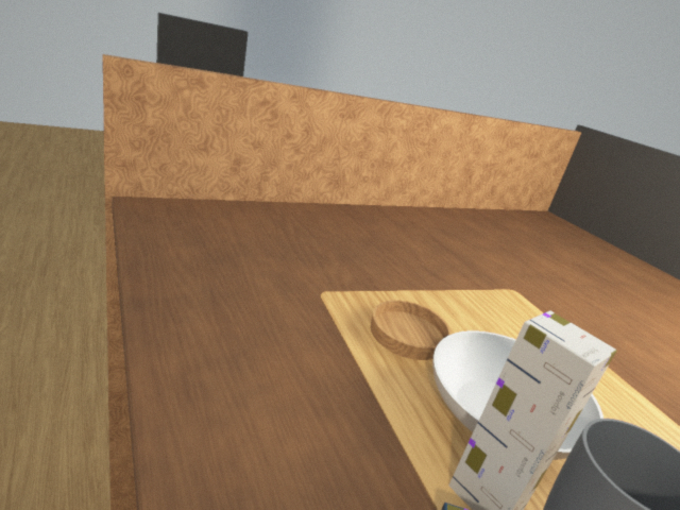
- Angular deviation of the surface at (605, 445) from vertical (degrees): 1°
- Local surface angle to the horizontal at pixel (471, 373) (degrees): 34°
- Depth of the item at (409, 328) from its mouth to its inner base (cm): 1.5 cm
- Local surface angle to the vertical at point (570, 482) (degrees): 1°
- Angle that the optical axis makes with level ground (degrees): 25°
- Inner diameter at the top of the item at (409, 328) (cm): 9.1 cm
